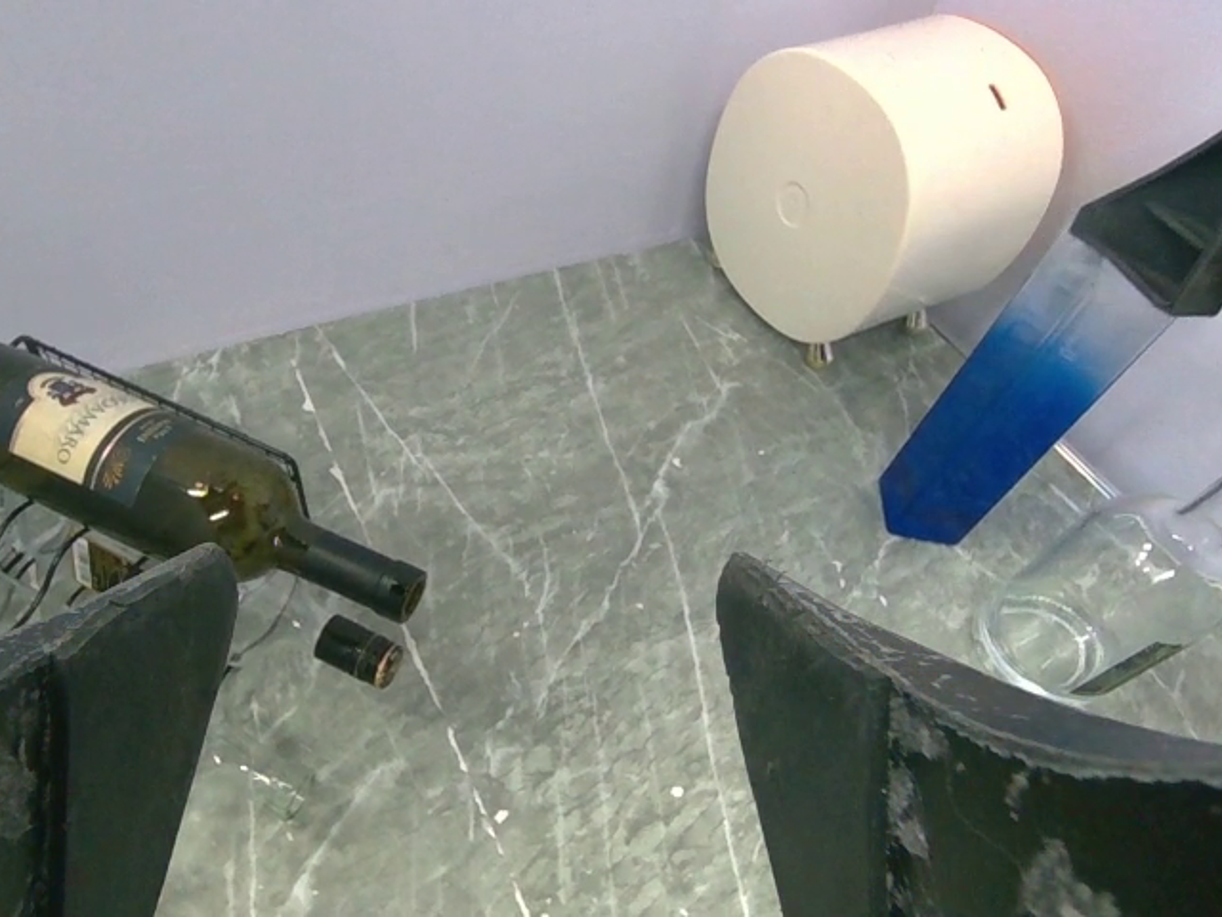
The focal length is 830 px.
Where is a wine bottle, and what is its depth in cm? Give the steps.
Pixel: (107, 457)
Edges: (145, 553), (203, 426)
Span in the image = √((203 - 145)² + (553 - 426)²) = 140 px
True span ≈ 7.2 cm
Distance = focal length · true span / span in the image = 830 · 7.2 / 140 = 42.7 cm
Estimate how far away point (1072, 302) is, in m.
0.49
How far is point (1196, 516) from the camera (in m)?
0.47
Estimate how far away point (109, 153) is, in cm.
56.4
